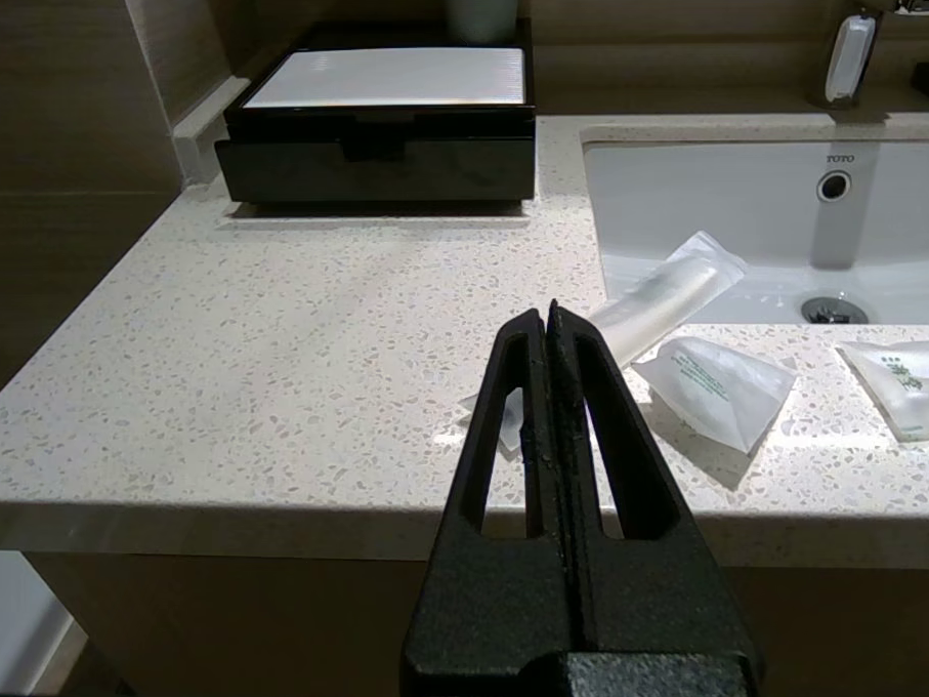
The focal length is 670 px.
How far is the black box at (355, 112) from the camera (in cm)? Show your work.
Physical span ≈ 20.7 cm
Endpoints: (224, 114), (533, 111)
Span in pixels = √((533 − 224)² + (114 − 111)²) = 309 px
Depth = focal length × physical span ÷ span in pixels = 670 × 20.7 ÷ 309 = 44.9 cm
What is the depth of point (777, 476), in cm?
27.8
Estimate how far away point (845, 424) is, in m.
0.299
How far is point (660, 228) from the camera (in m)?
0.636
